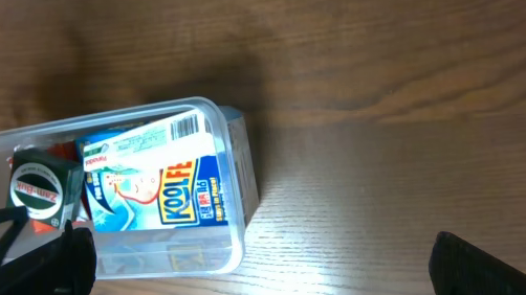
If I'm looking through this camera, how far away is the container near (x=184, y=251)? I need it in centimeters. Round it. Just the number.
31
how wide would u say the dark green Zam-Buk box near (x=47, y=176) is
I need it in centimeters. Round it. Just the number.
7
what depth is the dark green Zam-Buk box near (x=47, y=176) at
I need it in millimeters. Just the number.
318
